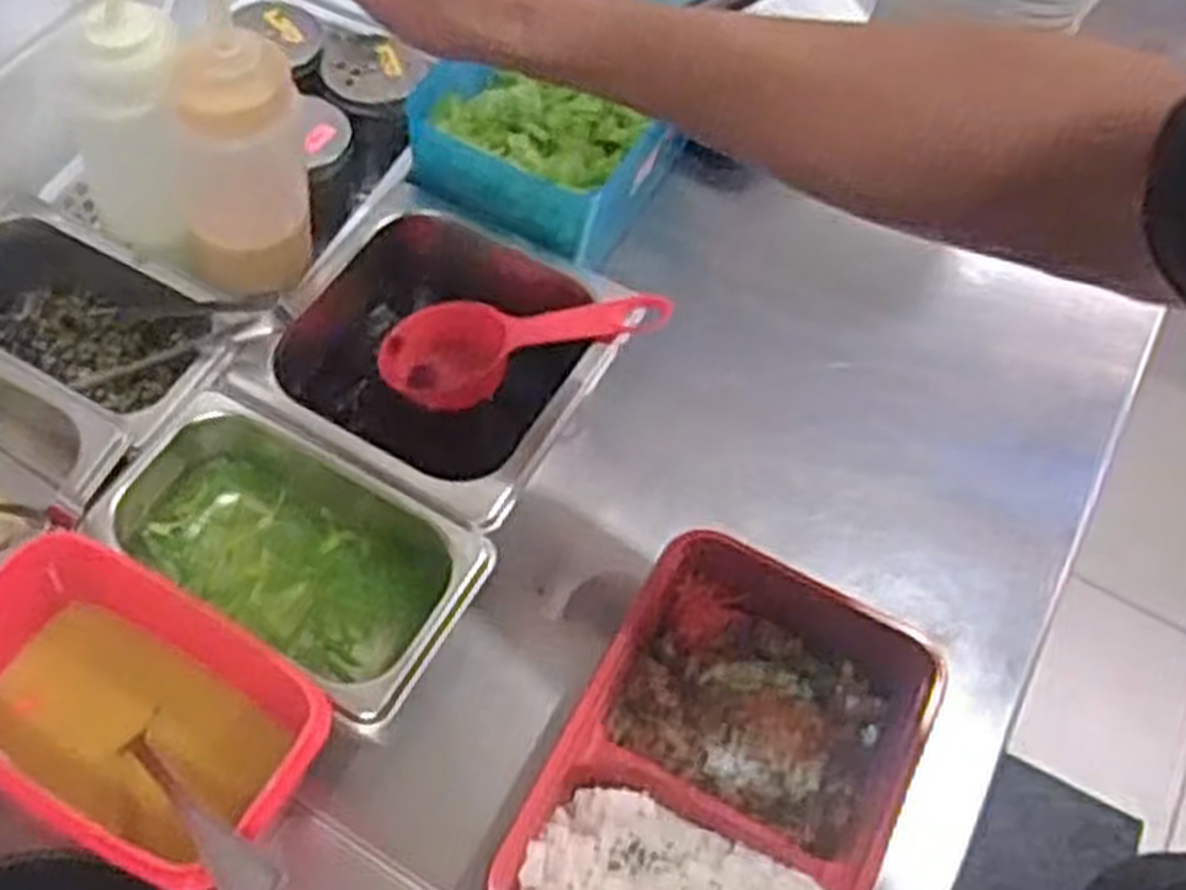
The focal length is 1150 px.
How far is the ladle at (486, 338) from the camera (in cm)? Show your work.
Edge pixels: (388, 331), (666, 320)
Physical size ≈ 15.0 cm
Apparent size = √((666 − 388)² + (331 − 320)²) = 278 px
Distance from the camera = focal length × physical size / apparent size = 1150 × 15.0 / 278 = 62.1 cm
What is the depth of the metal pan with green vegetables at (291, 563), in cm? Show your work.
Edge pixels: (152, 448), (435, 657)
Physical size ≈ 17.2 cm
Apparent size = √((435 − 152)² + (657 − 448)²) = 352 px
Distance from the camera = focal length × physical size / apparent size = 1150 × 17.2 / 352 = 56.2 cm
